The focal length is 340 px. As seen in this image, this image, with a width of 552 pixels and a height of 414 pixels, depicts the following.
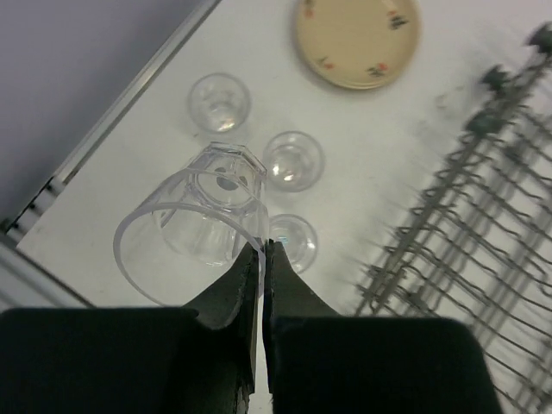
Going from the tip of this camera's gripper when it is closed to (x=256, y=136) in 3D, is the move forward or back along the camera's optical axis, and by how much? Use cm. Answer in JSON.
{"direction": "forward", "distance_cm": 26.6}

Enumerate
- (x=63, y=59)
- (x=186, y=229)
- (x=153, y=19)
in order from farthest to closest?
(x=153, y=19)
(x=63, y=59)
(x=186, y=229)

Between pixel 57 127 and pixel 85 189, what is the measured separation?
2.97 inches

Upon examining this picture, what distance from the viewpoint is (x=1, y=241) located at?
0.378 metres

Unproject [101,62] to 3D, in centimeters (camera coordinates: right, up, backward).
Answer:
(-19.9, 16.3, -36.8)

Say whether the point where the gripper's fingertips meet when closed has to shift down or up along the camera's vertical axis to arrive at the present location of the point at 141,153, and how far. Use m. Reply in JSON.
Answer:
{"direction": "up", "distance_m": 0.092}

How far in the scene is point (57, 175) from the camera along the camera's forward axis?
0.403m

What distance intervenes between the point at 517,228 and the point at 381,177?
195 millimetres

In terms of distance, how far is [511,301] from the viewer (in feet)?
1.413

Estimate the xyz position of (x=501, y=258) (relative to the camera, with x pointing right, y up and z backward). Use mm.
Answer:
(285, -63, -430)

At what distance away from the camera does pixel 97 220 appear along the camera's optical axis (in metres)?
0.393

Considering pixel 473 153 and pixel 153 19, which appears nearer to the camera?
pixel 153 19

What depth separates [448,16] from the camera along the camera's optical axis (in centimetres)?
44.5

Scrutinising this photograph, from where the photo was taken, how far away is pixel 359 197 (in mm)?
422

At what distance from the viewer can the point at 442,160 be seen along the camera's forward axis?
1.420 feet

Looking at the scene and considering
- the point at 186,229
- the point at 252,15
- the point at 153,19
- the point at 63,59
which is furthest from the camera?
the point at 252,15

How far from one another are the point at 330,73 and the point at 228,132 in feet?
0.471

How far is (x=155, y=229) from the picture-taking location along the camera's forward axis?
206 millimetres

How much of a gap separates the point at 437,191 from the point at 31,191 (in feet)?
1.671

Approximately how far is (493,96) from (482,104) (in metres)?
0.021

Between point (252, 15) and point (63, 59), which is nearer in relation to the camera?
point (63, 59)

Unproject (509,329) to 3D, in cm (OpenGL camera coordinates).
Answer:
(29.4, -15.4, -42.9)

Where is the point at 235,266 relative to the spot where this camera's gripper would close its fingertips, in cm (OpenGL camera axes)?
(-0.7, 0.5, 3.5)

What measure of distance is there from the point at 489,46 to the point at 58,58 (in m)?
0.517

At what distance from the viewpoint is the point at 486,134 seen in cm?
35.7

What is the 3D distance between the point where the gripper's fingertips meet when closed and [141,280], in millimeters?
111

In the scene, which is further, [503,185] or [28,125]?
[503,185]
